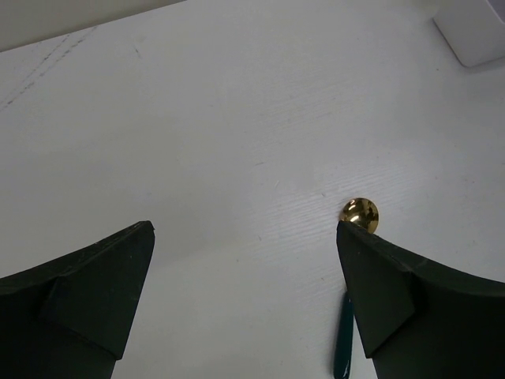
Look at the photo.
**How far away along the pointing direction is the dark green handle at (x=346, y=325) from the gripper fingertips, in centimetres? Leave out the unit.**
0.9

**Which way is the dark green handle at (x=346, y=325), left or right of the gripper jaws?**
right

